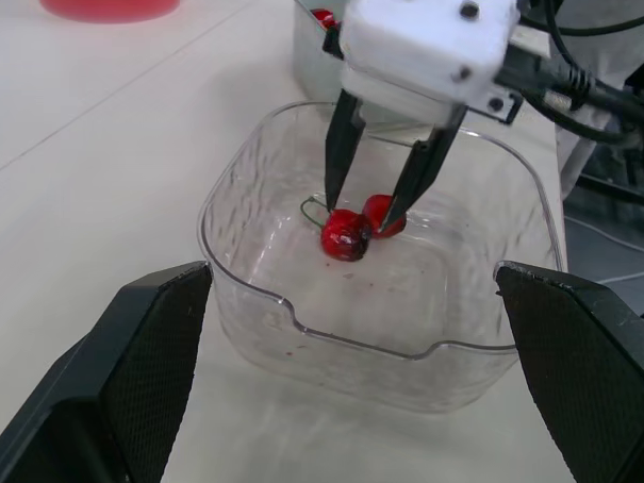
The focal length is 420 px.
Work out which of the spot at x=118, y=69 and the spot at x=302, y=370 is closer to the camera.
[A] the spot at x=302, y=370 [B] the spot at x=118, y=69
[A] the spot at x=302, y=370
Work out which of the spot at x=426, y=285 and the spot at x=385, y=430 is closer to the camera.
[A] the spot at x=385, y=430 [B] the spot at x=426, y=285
[A] the spot at x=385, y=430
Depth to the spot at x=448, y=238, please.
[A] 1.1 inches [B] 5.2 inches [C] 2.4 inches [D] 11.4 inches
[D] 11.4 inches
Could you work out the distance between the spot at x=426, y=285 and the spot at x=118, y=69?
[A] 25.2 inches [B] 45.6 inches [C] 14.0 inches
[C] 14.0 inches
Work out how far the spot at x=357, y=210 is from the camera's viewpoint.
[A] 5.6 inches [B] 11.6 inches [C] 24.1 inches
[B] 11.6 inches
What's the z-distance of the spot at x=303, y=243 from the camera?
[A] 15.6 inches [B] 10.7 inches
[B] 10.7 inches
